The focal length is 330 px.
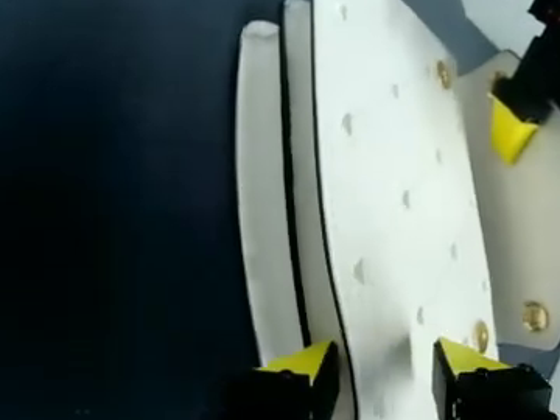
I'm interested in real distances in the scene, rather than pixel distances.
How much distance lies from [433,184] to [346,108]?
0.194 feet

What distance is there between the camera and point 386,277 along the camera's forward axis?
108mm

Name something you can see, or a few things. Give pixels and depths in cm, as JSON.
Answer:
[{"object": "bag", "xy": [392, 182], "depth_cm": 11.8}]

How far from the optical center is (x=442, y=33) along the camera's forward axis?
29.3 cm

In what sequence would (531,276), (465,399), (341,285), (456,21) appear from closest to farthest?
(465,399) < (341,285) < (531,276) < (456,21)

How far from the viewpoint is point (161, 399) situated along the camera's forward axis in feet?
0.350

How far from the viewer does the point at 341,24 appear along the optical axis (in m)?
0.113

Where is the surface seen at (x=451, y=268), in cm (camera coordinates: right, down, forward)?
(7.8, 2.7, 13.5)

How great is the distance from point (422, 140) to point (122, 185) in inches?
5.01

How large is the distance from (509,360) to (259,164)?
33.9 centimetres

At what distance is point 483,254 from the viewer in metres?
0.157

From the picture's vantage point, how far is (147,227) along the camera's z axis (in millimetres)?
119

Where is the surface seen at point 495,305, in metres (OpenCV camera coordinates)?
(0.132, 0.062, 0.170)

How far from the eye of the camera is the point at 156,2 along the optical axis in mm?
128

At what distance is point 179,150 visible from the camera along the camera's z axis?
0.427 feet

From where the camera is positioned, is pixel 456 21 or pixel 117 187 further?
pixel 456 21

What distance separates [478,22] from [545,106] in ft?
1.185

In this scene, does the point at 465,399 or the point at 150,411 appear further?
the point at 150,411
